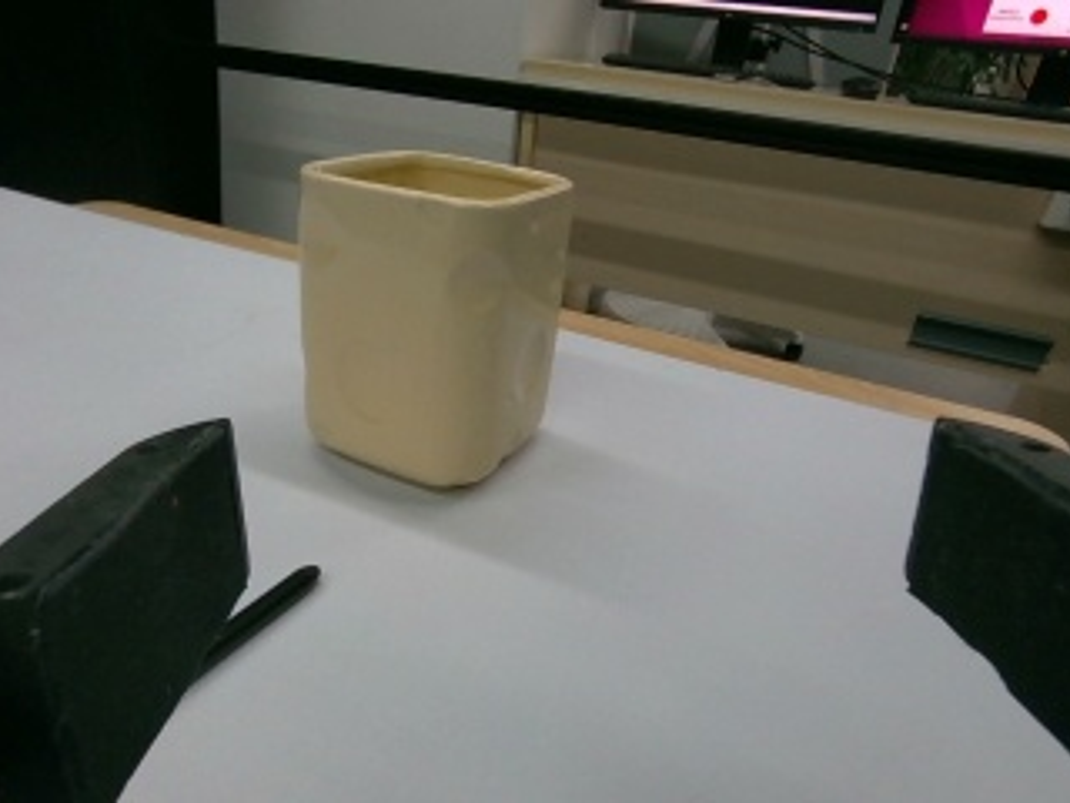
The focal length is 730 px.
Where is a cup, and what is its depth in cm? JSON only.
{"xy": [433, 229], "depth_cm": 22.2}
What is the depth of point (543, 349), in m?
0.29
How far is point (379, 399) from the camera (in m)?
0.26
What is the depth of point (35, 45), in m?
1.33
